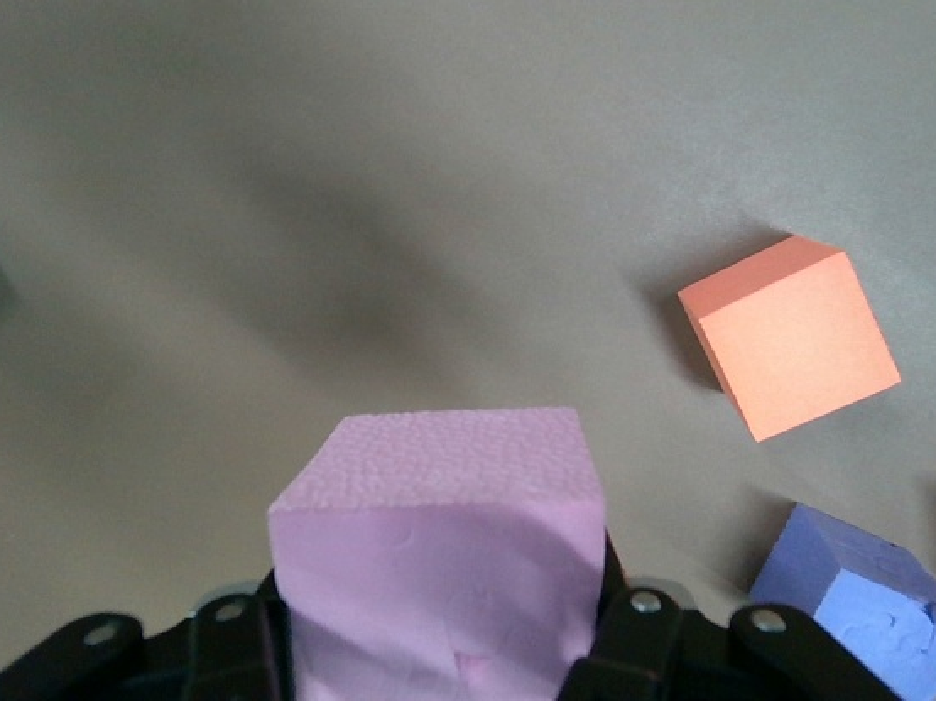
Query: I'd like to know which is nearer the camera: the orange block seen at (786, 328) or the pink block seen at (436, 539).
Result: the pink block
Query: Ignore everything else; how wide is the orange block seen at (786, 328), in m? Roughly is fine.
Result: 0.06 m
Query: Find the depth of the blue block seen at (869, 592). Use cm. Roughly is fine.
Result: 28 cm
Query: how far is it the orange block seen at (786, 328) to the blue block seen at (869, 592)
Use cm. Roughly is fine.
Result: 12 cm
